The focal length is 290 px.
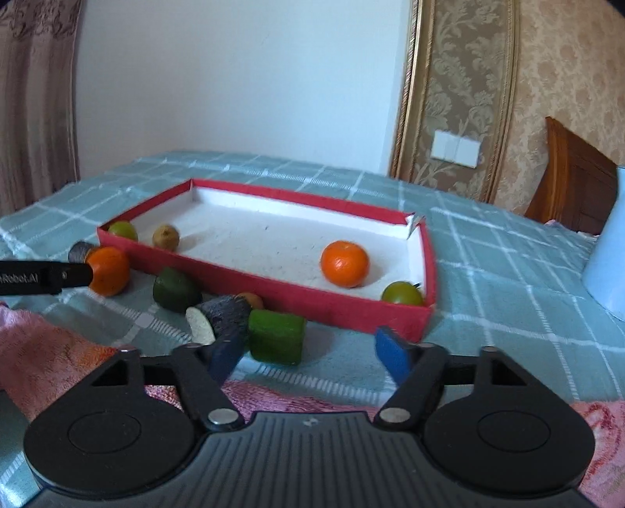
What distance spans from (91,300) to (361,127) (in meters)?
0.867

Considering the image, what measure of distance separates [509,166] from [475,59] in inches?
16.21

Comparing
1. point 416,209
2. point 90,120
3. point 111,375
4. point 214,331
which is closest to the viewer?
point 111,375

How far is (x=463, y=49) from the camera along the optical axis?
0.625 m

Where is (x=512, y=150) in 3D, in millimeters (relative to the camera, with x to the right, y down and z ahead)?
(737, -401, 818)

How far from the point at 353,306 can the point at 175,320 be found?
0.416 feet

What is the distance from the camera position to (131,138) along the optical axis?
84.2 cm

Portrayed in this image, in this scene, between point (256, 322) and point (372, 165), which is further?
point (372, 165)

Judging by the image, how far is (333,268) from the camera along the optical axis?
0.241m

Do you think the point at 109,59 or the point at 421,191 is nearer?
the point at 421,191

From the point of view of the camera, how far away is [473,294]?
26.4 cm

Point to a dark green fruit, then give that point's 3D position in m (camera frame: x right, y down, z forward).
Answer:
(174, 289), at (-0.097, 0.020, 0.193)

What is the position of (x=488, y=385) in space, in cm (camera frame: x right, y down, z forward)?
(4.8, 3.3, 6.2)

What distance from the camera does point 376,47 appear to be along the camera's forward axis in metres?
0.713

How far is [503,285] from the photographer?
286 mm

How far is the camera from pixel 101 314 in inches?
7.20

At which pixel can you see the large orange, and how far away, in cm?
(107,270), 19.1 cm

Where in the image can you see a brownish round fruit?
[165, 237]

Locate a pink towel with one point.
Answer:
(54,351)

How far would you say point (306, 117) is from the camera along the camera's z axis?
2.742 ft

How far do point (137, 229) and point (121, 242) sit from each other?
0.078 meters
